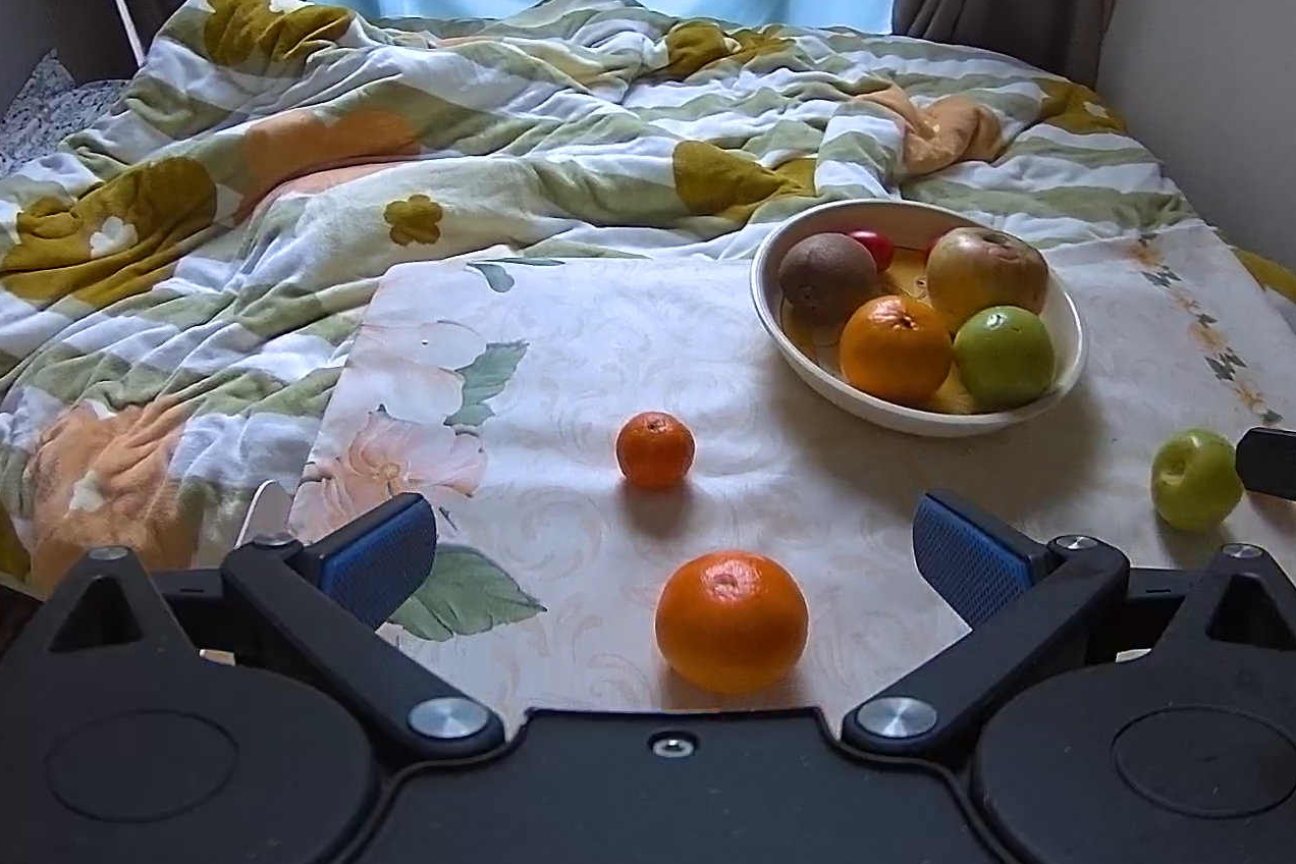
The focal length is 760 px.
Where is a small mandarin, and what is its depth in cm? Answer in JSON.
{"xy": [656, 448], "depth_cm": 33.8}
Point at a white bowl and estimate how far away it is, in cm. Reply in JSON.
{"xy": [1072, 319], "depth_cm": 40.2}
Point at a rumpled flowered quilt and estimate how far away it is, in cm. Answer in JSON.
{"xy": [267, 186], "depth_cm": 85.6}
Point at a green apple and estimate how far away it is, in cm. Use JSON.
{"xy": [1196, 477], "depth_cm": 30.5}
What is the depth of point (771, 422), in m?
0.383
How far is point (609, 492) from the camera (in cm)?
34.7
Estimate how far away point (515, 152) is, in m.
0.945
